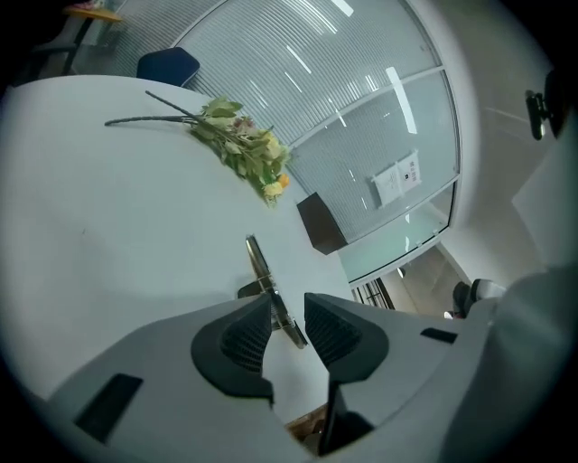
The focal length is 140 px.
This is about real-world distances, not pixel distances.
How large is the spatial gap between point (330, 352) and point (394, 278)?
6046mm

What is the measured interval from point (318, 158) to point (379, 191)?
60.3 centimetres

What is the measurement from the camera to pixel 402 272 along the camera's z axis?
4064 mm

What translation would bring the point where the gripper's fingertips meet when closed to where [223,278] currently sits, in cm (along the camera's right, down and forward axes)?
(-7.4, -0.3, 1.9)

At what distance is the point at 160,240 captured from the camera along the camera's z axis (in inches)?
3.60

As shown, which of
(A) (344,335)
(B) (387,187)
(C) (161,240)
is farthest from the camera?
(B) (387,187)

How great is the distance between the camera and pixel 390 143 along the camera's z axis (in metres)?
0.76

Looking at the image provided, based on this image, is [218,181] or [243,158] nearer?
[218,181]

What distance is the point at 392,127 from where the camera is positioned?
68.3 cm

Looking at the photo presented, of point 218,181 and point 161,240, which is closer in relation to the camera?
point 161,240

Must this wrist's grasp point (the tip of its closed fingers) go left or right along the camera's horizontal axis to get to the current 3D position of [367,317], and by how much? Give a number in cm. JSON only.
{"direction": "right", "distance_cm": 3.4}

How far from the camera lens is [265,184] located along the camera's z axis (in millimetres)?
289

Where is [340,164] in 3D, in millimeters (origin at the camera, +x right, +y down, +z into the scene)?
(377, -468, 877)

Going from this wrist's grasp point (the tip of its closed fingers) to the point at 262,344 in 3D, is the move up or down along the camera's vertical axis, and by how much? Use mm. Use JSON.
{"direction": "down", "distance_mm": 41}

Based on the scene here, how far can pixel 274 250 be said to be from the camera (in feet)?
0.78

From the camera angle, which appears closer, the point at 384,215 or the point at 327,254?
the point at 327,254

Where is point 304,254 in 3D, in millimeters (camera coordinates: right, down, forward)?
(44, 63, 347)

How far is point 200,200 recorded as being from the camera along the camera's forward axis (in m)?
0.15

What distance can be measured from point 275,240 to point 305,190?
822 mm

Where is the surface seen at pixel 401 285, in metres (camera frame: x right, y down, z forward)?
(4.231, 2.057, 4.014)

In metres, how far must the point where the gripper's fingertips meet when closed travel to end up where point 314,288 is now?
0.20

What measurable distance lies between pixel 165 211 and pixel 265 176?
0.21m

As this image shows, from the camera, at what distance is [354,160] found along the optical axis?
2.814ft

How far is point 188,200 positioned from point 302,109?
0.87 metres

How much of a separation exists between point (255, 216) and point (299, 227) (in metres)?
0.21

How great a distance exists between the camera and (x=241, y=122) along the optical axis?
25.6cm

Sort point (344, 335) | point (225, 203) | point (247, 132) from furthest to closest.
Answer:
point (247, 132), point (225, 203), point (344, 335)
